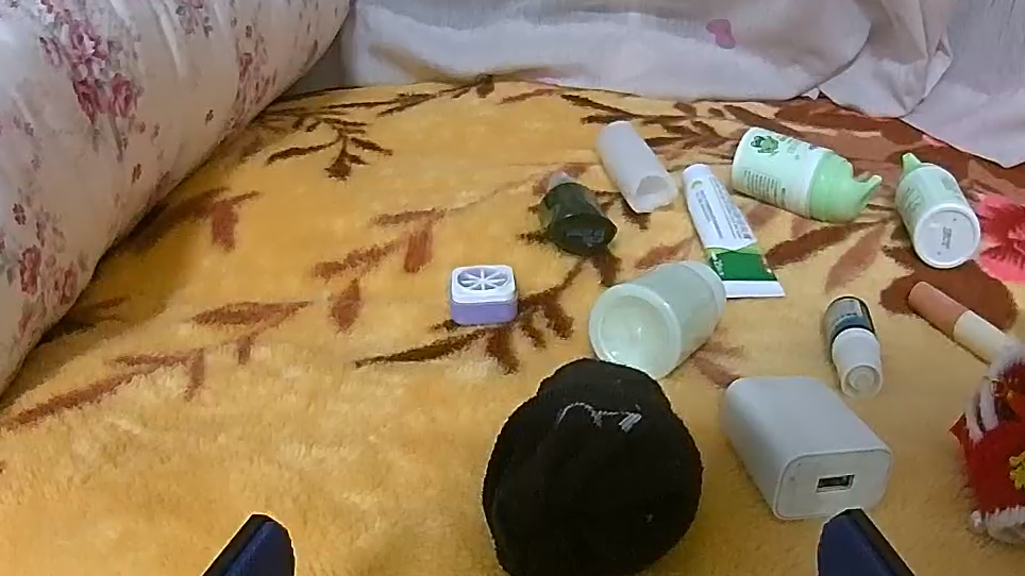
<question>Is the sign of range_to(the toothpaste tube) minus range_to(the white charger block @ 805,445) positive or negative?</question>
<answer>positive</answer>
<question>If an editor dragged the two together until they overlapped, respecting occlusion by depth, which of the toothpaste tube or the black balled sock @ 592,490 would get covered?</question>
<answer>the toothpaste tube</answer>
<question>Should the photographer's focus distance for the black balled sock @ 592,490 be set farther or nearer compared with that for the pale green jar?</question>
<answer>nearer</answer>
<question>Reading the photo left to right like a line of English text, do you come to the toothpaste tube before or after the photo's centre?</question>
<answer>after</answer>
